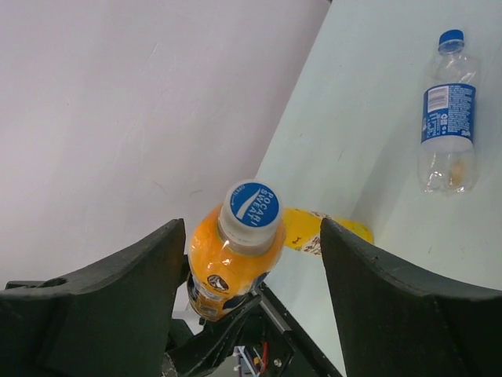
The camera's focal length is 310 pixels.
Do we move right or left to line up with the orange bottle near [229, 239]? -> left
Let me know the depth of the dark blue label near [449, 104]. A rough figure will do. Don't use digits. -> thirty-nine centimetres
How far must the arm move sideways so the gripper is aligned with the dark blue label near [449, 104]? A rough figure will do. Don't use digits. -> right by twenty-five centimetres
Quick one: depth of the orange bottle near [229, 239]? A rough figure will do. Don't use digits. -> fifteen centimetres
